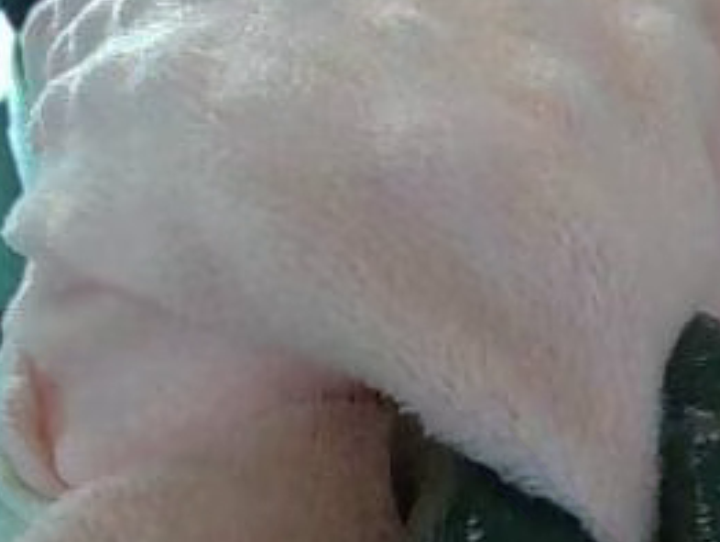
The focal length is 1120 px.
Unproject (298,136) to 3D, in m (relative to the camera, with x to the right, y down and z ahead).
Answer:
(-0.004, -0.010, 0.087)

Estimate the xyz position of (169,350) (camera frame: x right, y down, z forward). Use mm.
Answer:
(-16, 7, 100)

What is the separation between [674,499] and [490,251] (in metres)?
0.02

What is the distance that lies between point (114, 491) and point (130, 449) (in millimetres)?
10

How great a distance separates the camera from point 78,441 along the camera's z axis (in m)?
0.12

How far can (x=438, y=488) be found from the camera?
71 millimetres

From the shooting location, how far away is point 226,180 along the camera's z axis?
8.9 cm

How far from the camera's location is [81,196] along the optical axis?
0.11 m

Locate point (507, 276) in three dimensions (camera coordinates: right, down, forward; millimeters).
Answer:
(10, 0, 75)

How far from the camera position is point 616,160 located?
0.09 meters

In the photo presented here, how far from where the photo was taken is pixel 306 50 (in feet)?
0.33

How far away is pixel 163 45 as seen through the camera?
0.11m

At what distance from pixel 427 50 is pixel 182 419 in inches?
1.51

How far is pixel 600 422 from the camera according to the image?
0.225ft

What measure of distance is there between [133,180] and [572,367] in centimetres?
4.7

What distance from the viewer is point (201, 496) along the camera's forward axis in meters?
0.09

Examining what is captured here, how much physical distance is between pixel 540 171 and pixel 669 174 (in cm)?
1.7
